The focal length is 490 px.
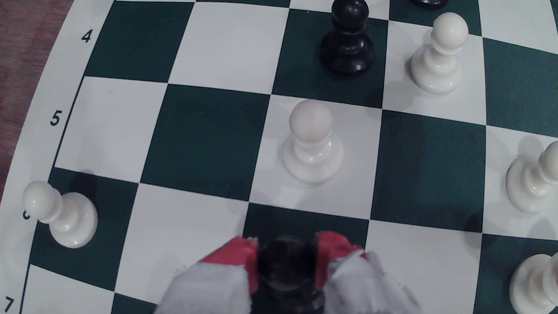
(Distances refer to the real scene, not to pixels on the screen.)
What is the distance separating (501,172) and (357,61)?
2.39 inches

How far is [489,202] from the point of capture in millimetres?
140

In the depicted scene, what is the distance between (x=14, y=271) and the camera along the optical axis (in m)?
0.144

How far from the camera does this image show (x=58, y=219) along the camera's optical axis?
136mm

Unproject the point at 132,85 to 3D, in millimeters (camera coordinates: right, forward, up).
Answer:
(-53, 166, 26)

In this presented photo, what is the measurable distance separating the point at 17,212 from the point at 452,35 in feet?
0.523

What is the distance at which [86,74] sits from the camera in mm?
170

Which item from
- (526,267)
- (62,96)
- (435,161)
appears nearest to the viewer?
(526,267)

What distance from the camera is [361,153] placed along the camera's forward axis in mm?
150

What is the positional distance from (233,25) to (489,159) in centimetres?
10.2

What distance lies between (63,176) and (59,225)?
0.081 feet

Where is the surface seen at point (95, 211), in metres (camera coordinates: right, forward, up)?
(-0.060, 0.148, -0.018)

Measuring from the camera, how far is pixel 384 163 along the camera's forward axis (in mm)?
148

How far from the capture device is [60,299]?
0.458 ft

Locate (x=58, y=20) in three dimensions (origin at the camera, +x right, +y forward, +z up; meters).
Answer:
(-0.095, 0.182, 0.059)

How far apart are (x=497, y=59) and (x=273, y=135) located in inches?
3.45

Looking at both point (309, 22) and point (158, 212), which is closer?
point (158, 212)

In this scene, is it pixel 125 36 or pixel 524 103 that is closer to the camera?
pixel 524 103

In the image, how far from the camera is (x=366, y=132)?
0.499ft

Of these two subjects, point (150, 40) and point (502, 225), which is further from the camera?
point (150, 40)

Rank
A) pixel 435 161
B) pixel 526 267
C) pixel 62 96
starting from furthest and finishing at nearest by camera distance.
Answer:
pixel 62 96, pixel 435 161, pixel 526 267

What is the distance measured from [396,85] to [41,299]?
14.2 centimetres

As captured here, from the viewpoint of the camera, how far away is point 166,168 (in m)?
0.153
